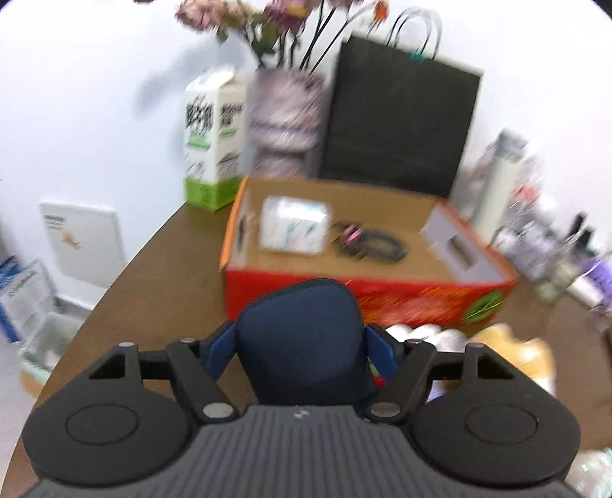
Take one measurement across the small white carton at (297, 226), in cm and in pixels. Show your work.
Real size ≈ 8.7 cm
Opposite edges: (259, 221), (328, 230)
Apparent size = √((328 − 259)² + (230 − 221)²) = 70 px
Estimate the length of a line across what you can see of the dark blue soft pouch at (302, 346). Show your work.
Real size ≈ 6.3 cm
Opposite edges: (238, 357), (366, 337)
Apparent size = √((366 − 238)² + (357 − 337)²) = 130 px
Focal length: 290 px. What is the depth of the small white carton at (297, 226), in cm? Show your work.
Depth = focal length × real size ÷ apparent size = 290 × 8.7 ÷ 70 = 36.0 cm
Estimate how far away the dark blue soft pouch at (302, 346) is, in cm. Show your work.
Depth = focal length × real size ÷ apparent size = 290 × 6.3 ÷ 130 = 14.1 cm
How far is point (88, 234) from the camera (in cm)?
76.0
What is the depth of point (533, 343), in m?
0.208
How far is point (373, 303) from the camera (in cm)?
25.9
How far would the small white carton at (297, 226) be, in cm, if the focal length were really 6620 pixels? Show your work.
Depth = focal length × real size ÷ apparent size = 6620 × 8.7 ÷ 70 = 822.8 cm
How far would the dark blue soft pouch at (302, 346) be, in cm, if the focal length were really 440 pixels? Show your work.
Depth = focal length × real size ÷ apparent size = 440 × 6.3 ÷ 130 = 21.3 cm
